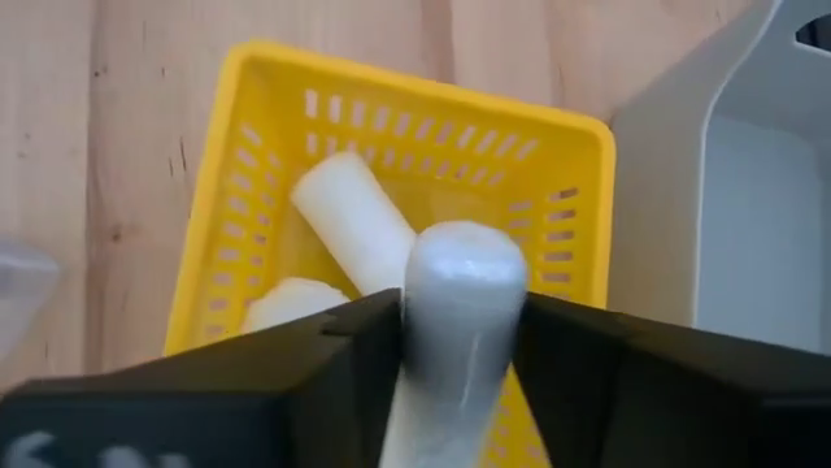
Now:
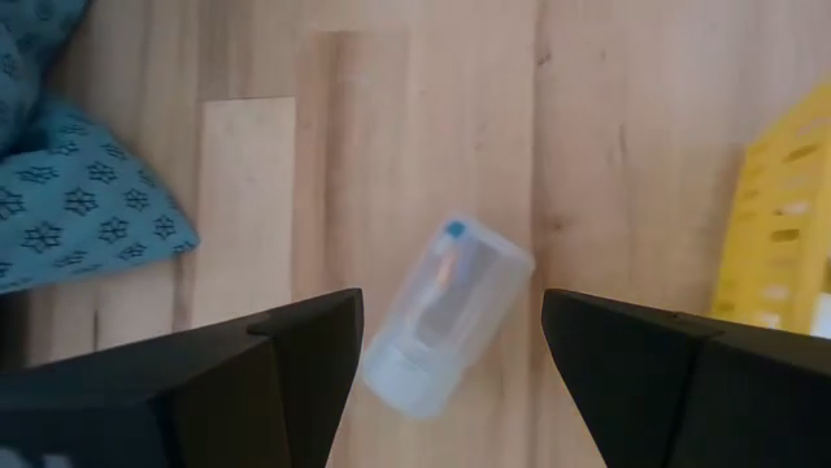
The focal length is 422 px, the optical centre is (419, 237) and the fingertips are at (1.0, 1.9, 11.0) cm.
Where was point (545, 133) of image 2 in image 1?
[102, 145]
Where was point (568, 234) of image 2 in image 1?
[126, 244]
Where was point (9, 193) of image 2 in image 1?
out of view
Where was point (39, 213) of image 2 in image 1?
out of view
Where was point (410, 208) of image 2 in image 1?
out of view
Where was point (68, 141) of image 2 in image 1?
out of view
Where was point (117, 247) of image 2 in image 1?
out of view
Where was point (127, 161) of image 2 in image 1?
out of view
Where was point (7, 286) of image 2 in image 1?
out of view
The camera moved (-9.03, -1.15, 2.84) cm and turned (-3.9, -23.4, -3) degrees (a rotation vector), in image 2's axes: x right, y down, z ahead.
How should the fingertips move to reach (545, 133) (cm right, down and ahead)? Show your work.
Match in image 1: (102, 145)
Lens distortion: small
Corrected for the turn = (102, 145) rotated by (3.9, 23.4, 3) degrees = (319, 124)
Shift in x = 319 − 545 = -226 px
Pixels from centre = 319 − 419 = -100 px
Depth = (focal length × move right − pixels from centre × move ahead) ÷ shift = (422 × (-9.03) − (-100) × 2.84) ÷ (-226) = (-3810.66 − (-284)) ÷ (-226) = -3526.66 ÷ (-226) = 15.6 cm
Right of the camera = (x − centre x) × depth ÷ focal length = (545 − 419) × 15.6 ÷ 422 = 4.7 cm
Down from the camera = (y − centre y) × depth ÷ focal length = (133 − 237) × 15.6 ÷ 422 = -3.8 cm
From the fingertips = (right, down, depth) − fingertips = (4.7, -3.8, 15.6) − (1.0, 1.9, 11.0) = (3.7, -5.7, 4.6) cm
Would the fingertips close on that exact spot? no
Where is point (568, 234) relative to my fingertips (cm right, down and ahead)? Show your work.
Match in image 1: (126, 244)
Lens distortion: small
Corrected for the turn = (126, 244) rotated by (3.9, 23.4, 3) degrees = (334, 207)
Shift in x = 334 − 568 = -234 px
Pixels from centre = 334 − 419 = -85 px
Depth = (focal length × move right − pixels from centre × move ahead) ÷ shift = (422 × (-9.03) − (-85) × 2.84) ÷ (-234) = (-3810.66 − (-241.4)) ÷ (-234) = -3569.26 ÷ (-234) = 15.3 cm
Right of the camera = (x − centre x) × depth ÷ focal length = (568 − 419) × 15.3 ÷ 422 = 5.4 cm
Down from the camera = (y − centre y) × depth ÷ focal length = (234 − 237) × 15.3 ÷ 422 = -0.1 cm
From the fingertips = (right, down, depth) − fingertips = (5.4, -0.1, 15.3) − (1.0, 1.9, 11.0) = (4.4, -2.0, 4.3) cm
Would the fingertips close on that exact spot? no
